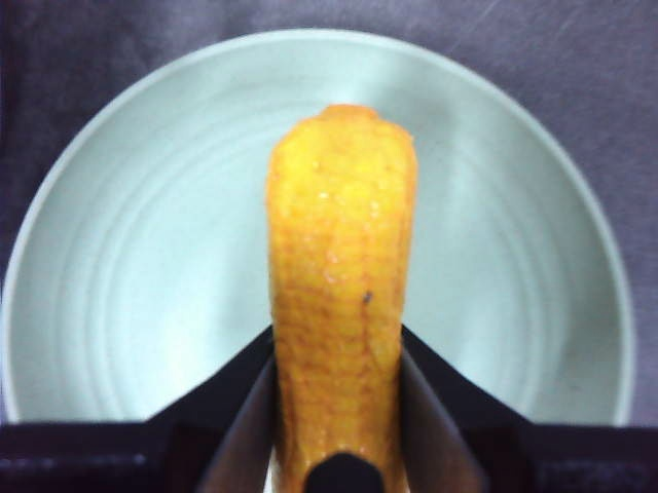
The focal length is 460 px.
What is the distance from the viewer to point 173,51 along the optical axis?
0.592ft

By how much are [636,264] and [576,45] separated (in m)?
0.087

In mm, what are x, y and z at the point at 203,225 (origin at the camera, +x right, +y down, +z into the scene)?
(-50, -7, 173)

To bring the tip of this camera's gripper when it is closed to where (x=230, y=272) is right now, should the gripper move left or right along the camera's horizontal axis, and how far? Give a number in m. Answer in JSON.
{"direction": "left", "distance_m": 0.040}

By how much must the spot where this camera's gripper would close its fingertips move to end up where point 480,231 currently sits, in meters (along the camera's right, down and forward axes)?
(0.053, -0.031, 0.036)

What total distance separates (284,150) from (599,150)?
0.137 meters

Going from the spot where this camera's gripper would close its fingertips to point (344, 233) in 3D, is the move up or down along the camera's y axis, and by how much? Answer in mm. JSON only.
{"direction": "up", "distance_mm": 28}

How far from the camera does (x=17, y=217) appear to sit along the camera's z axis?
0.586 ft

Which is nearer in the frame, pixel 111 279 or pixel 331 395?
pixel 331 395

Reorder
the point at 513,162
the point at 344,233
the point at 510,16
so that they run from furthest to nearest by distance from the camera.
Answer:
the point at 510,16
the point at 513,162
the point at 344,233

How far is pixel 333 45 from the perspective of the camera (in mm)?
155

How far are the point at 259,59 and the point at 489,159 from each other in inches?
3.41

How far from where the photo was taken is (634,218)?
0.177m

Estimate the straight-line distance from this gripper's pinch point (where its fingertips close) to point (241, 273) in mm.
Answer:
55

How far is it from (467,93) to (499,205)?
0.041 meters

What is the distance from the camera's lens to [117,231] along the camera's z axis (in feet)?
0.550

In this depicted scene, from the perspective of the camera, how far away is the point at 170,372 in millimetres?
171

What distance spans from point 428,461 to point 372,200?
0.177 ft

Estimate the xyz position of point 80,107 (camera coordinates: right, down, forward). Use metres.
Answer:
(-0.099, -0.053, 0.180)

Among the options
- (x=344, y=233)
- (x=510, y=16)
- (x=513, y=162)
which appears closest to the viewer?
(x=344, y=233)

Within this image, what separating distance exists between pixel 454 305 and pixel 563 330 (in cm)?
3.8

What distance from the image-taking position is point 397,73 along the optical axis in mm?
158

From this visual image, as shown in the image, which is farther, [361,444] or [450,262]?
[450,262]

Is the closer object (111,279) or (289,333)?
(289,333)

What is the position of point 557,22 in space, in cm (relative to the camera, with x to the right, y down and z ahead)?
(8.6, -8.7, 18.1)

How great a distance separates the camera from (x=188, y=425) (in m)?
0.064

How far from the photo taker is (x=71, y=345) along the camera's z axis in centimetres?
16.4
